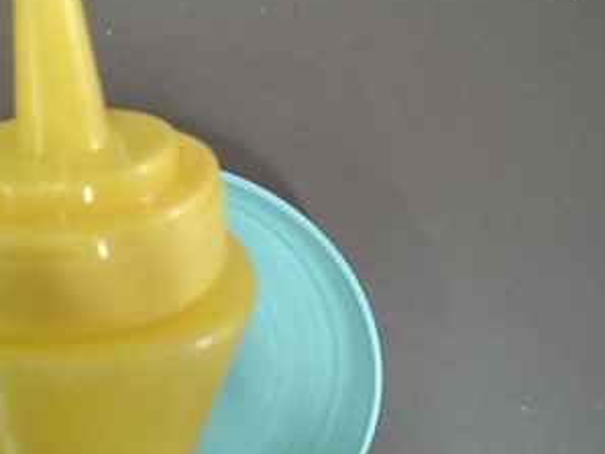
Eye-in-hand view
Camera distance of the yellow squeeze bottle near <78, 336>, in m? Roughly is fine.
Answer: 0.09 metres
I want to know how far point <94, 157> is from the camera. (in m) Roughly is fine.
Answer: 0.10 metres
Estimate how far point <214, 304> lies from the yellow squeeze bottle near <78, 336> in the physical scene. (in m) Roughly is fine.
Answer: 0.03 metres
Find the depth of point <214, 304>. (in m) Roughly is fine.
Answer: 0.12 metres
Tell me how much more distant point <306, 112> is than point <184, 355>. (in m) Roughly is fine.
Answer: 0.23 metres
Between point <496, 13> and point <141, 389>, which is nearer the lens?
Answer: Point <141, 389>
